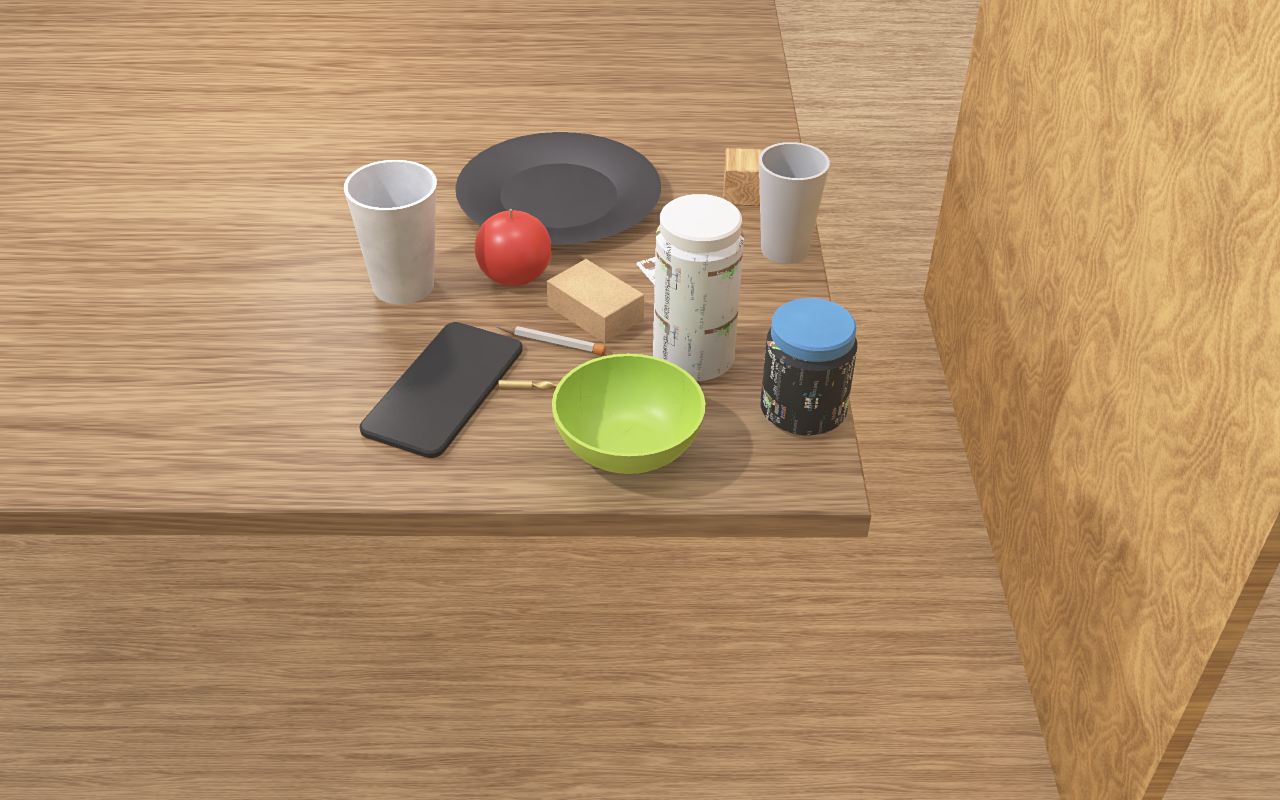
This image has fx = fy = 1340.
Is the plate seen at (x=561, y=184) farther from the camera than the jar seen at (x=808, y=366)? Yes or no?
yes
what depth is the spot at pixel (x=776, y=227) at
roughly 127.5 centimetres
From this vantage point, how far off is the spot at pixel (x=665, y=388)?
roughly 112.6 centimetres
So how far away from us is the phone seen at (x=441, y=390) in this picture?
roughly 114.6 centimetres
